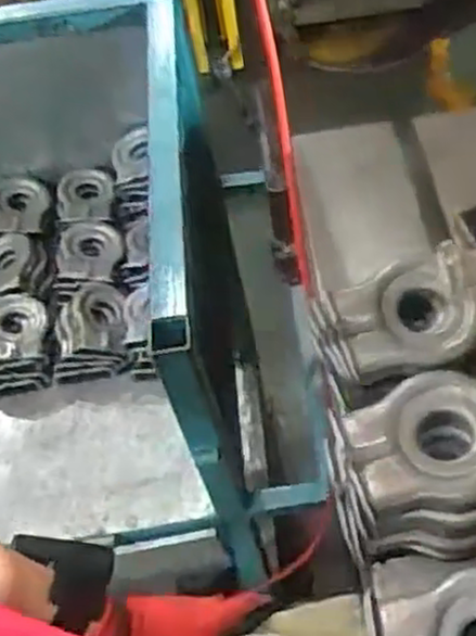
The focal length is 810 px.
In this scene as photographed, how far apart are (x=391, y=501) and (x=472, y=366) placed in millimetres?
137

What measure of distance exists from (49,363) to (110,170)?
33.4 cm

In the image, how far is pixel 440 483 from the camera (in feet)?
1.76

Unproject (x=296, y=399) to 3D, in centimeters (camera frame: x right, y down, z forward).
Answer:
(14.1, 19.3, 194.2)

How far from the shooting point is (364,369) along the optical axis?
63.1 centimetres

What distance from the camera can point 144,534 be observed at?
1.09 meters

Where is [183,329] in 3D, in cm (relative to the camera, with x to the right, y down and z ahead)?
(-5.0, 1.0, 78.6)

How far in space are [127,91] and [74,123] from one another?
115 mm

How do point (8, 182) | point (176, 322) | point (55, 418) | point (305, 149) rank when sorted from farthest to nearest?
1. point (8, 182)
2. point (55, 418)
3. point (305, 149)
4. point (176, 322)

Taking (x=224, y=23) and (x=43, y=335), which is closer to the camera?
(x=224, y=23)

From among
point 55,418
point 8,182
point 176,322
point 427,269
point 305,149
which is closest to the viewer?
point 427,269

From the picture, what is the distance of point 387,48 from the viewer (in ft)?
8.60

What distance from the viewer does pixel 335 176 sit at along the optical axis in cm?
86.8

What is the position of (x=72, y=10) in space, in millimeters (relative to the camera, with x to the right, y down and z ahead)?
(-219, -408, 1083)

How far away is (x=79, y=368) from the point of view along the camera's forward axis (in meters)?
1.20

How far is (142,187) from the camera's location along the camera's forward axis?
1.27 m

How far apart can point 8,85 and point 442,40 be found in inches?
67.33

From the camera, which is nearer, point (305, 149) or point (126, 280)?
point (305, 149)

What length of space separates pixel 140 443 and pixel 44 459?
0.14m

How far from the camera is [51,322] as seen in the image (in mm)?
1219

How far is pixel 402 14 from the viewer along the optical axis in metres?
2.53

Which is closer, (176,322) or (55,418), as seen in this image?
(176,322)

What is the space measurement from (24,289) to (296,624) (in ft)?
2.56
